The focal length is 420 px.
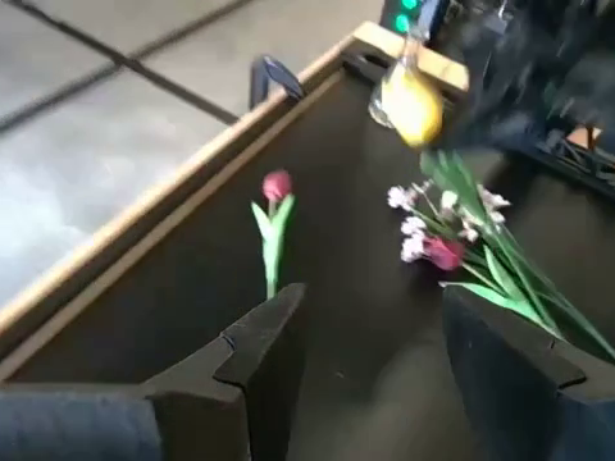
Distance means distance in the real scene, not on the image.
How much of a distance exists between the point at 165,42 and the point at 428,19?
1.396 metres

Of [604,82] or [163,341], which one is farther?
[163,341]

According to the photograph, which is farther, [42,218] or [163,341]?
[42,218]

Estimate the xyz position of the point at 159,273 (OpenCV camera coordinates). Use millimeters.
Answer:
(-158, 46, 461)

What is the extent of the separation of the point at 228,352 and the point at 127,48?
2501 millimetres

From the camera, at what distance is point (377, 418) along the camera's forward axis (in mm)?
391

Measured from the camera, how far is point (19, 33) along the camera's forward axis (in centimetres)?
213.3

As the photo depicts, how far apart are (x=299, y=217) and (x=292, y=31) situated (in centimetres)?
230.4

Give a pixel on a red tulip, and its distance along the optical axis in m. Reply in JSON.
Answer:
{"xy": [276, 190], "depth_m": 0.510}

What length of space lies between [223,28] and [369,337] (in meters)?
2.413

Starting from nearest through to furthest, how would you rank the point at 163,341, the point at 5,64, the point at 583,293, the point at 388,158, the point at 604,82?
the point at 604,82, the point at 163,341, the point at 583,293, the point at 388,158, the point at 5,64

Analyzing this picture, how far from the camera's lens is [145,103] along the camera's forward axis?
1950 millimetres

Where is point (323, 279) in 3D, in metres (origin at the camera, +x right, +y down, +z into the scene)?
(0.019, 0.057, 0.476)

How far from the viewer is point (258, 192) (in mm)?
542

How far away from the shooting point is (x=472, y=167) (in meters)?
0.622

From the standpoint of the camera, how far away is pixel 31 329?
1.333 ft

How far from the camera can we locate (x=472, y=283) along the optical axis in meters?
0.491

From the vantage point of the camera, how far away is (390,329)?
447 mm
